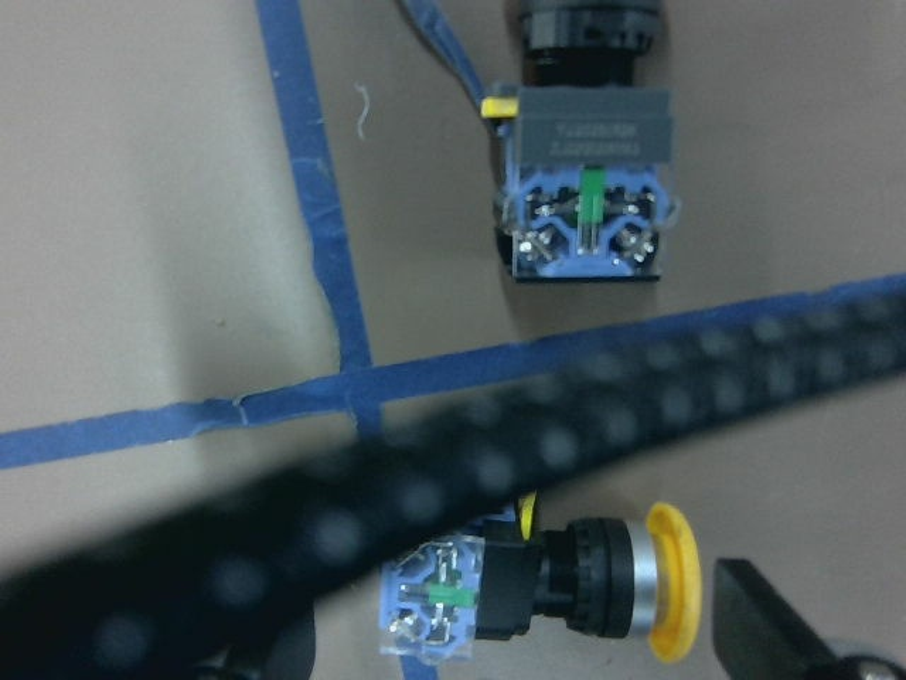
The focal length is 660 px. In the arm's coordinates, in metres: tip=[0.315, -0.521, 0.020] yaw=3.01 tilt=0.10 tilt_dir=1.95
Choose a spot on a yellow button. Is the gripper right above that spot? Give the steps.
Yellow button: pixel (581, 602)
Going straight down, the gripper lands at: (507, 578)
Gap right in the picture ≈ 0.018 m
Gap up in the picture ≈ -0.008 m
Picture right, in the arm's axes = (cos(yaw), sin(yaw)) = (cos(3.01), sin(3.01)) = (-0.991, 0.131)
Picture up, in the arm's axes = (-sin(yaw), cos(yaw)) = (-0.131, -0.991)
Move = gap right · picture right + gap up · picture up = 0.018 · (-0.991, 0.131) + (-0.008) · (-0.131, -0.991) = (-0.017, 0.010) m
New position = tip + move = (0.315, -0.521) + (-0.017, 0.010) = (0.298, -0.511) m
Distance to move = √((-0.017)² + 0.010²) = 0.01972 m
Lined up (within 0.02 m)? 0.01972 < 0.02, so yes
